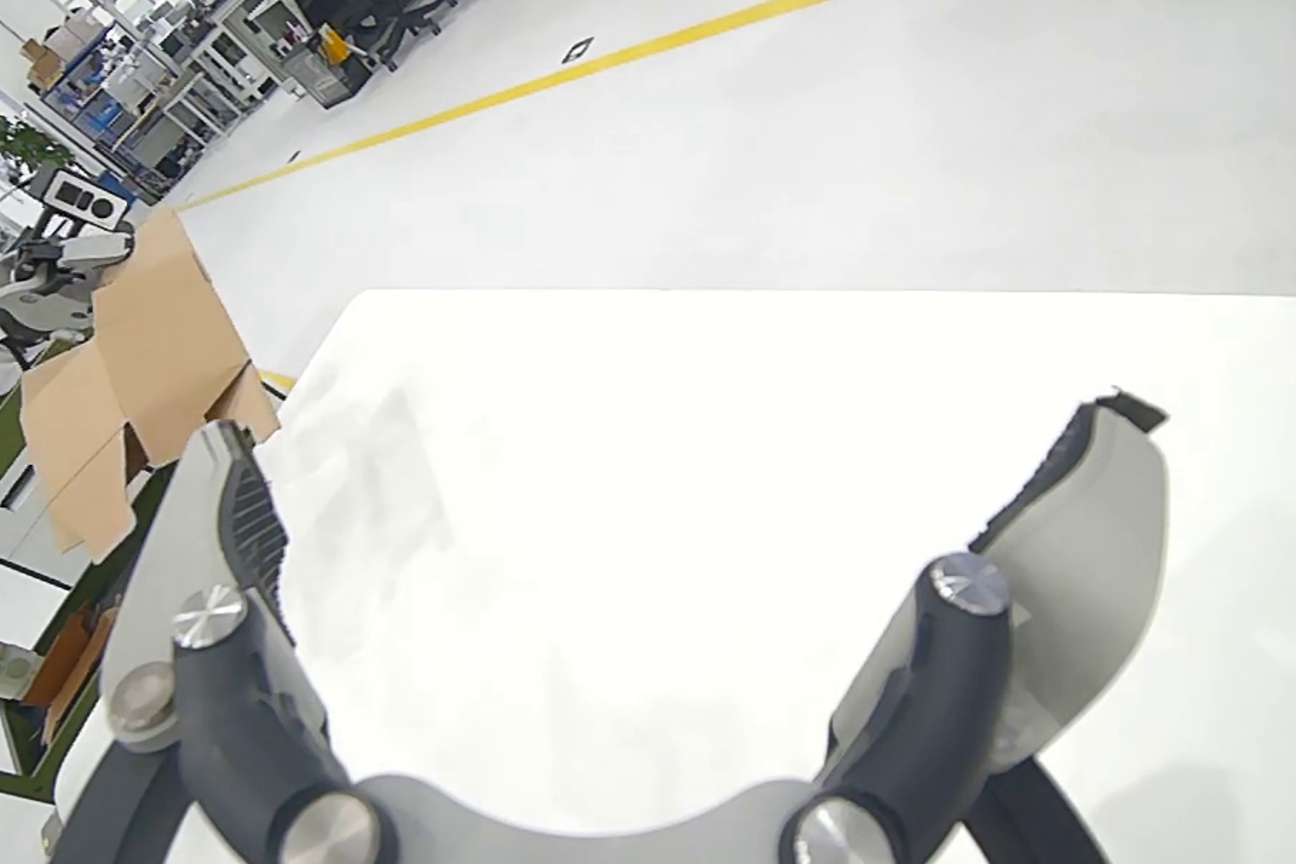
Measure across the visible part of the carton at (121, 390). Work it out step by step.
Actual size ≈ 16.2 cm
Edge pixels: (30, 457), (227, 313)
Apparent size = √((227 − 30)² + (457 − 313)²) = 244 px
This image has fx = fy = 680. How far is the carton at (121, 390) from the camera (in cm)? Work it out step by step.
Distance = focal length × actual size ÷ apparent size = 680 × 16.2 ÷ 244 = 45.1 cm
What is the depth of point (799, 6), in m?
1.609
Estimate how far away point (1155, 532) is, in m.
0.073
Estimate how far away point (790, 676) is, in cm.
29.8
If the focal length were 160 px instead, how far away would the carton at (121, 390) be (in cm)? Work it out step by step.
Distance = focal length × actual size ÷ apparent size = 160 × 16.2 ÷ 244 = 10.6 cm
